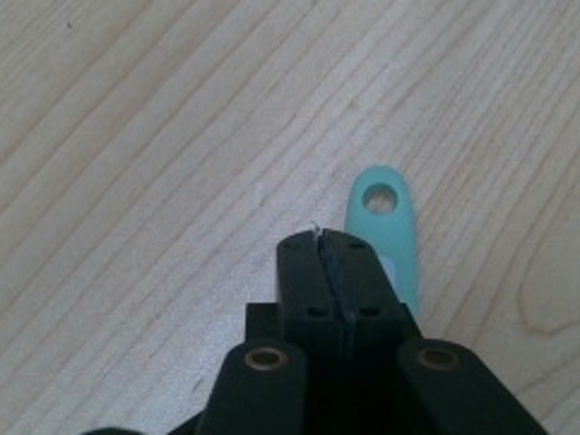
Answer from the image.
How far back from the lens is the light wooden desk at (20, 138) in centimeters? A rough figure will do. Digits only. Don't guess: give "missing" if it isn't shown. Answer: 14
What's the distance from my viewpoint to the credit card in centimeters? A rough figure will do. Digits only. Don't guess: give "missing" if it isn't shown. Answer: missing
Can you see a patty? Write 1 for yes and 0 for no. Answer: 0
